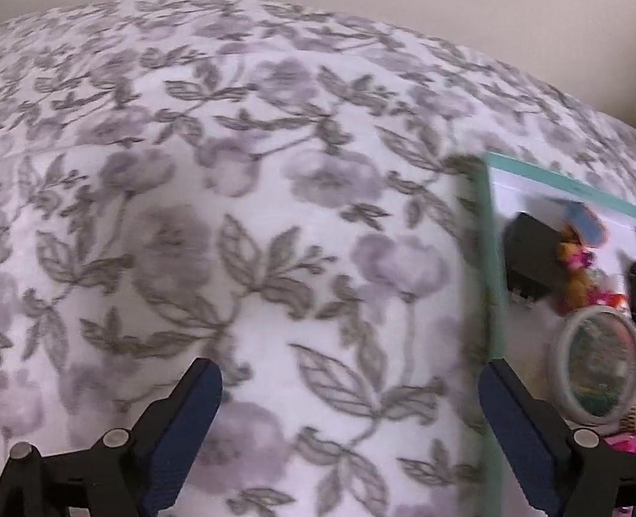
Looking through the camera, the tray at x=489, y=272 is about 9.0 inches away.
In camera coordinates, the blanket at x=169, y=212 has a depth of 9.7 inches.
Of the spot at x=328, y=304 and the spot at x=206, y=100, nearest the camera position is the spot at x=328, y=304.
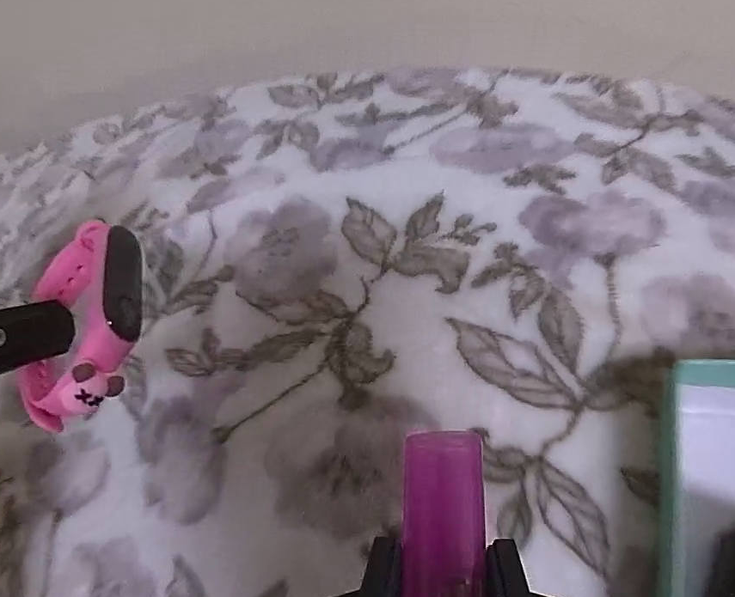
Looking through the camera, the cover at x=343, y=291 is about 9.8 inches away.
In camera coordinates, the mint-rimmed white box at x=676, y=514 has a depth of 5.0 inches.
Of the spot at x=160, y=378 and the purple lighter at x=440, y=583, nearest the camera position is the purple lighter at x=440, y=583.
